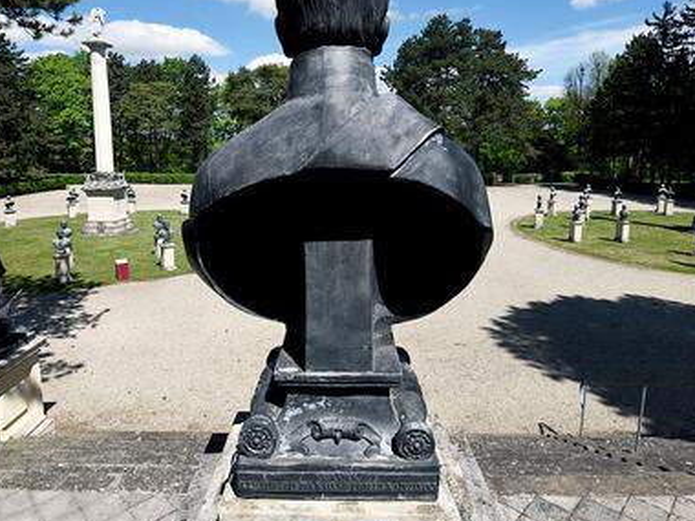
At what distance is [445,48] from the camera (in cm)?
5360

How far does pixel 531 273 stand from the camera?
1685 centimetres

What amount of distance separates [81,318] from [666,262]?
17.1 meters

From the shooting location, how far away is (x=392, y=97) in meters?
2.16

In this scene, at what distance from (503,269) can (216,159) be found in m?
15.9

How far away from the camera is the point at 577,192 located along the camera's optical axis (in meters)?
44.6

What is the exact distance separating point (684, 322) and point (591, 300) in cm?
214

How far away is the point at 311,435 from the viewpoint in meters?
2.50

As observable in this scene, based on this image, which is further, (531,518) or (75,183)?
(75,183)

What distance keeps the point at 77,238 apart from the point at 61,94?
4052cm

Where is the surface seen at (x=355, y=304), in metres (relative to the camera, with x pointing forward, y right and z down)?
(2.49, 0.03, 0.19)

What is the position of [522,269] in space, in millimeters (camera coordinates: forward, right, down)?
(17285, 5287, 260)

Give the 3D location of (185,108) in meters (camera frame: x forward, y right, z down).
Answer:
(56.90, -16.72, -15.68)

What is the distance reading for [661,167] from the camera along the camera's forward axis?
47.9 meters

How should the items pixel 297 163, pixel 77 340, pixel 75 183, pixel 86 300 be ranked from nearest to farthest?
1. pixel 297 163
2. pixel 77 340
3. pixel 86 300
4. pixel 75 183

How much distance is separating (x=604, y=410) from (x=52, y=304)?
12.0 metres

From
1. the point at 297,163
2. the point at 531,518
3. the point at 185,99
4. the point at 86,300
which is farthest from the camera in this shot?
the point at 185,99

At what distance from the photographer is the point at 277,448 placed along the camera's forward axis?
8.20ft

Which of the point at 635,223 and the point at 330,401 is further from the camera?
the point at 635,223

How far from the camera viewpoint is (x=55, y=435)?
732cm

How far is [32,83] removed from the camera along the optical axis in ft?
159

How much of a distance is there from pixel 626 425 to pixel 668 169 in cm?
4690

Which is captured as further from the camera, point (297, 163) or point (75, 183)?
point (75, 183)
